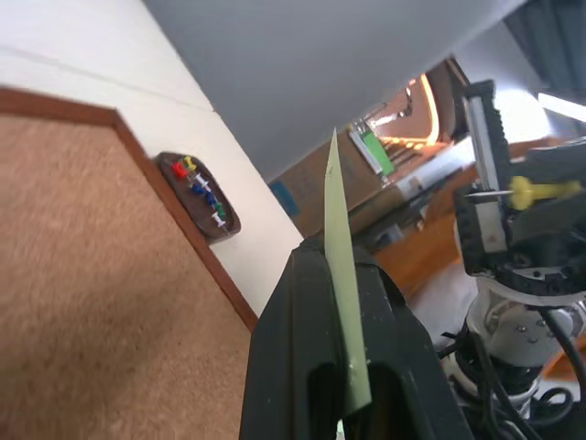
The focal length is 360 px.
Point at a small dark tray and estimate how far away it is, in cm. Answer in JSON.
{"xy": [197, 197], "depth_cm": 32.9}
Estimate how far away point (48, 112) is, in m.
0.221
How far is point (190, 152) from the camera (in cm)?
40.9
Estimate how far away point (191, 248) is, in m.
0.271
